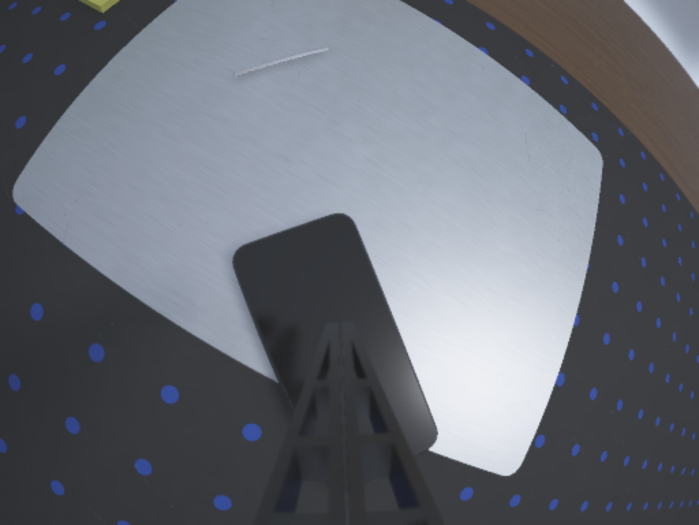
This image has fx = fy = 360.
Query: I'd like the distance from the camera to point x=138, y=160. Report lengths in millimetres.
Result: Looks like 190 millimetres.
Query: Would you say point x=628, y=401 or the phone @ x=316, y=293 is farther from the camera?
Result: Looks like point x=628, y=401.
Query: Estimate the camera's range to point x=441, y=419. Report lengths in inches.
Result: Looks like 8.2 inches.
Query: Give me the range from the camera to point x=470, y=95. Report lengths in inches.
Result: Looks like 10.3 inches.
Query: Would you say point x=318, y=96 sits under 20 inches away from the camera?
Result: Yes.
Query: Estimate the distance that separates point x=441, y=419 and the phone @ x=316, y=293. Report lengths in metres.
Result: roughly 0.115 metres
